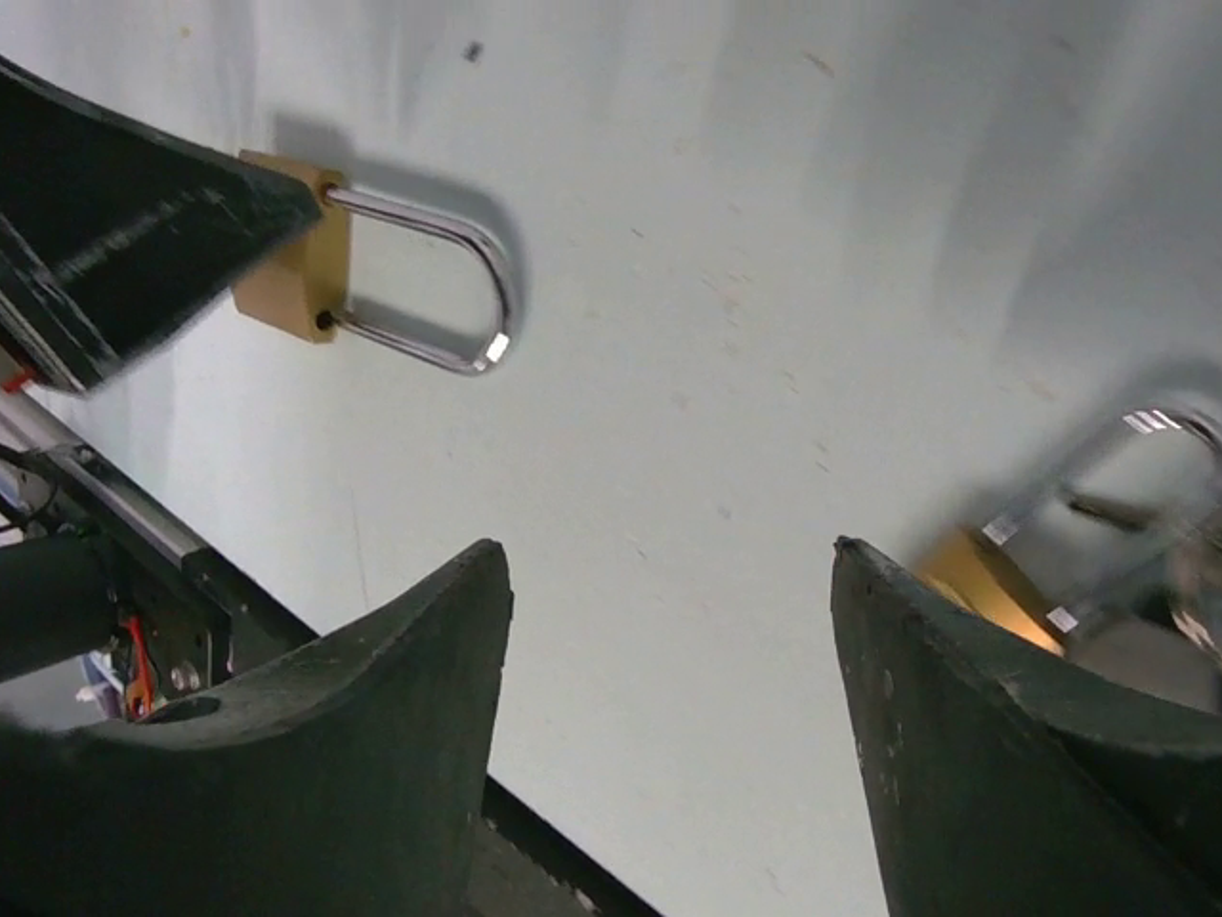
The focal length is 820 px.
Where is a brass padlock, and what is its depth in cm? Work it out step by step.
Position in the image: (972, 572)
Edges: (1045, 473), (1131, 577)
Apparent span = √((1131 - 1045)² + (577 - 473)²) = 135 px
Real span ≈ 2.5 cm
Depth = focal length × real span / apparent span = 820 × 2.5 / 135 = 15.2 cm
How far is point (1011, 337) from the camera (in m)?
0.17
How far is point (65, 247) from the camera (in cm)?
17.9
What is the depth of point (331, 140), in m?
0.27
